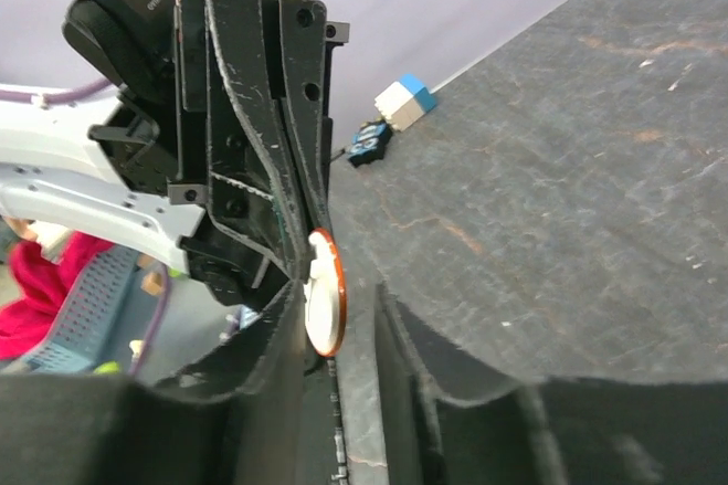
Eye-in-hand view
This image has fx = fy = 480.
Operator: How far apart sideways are the gripper tips and the brooch, and in what direction, in metres? Use signs: + is right.
Robot: -0.004
Operator: I want to know how far the brooch is from the camera. Report lengths in metres.
Robot: 0.153
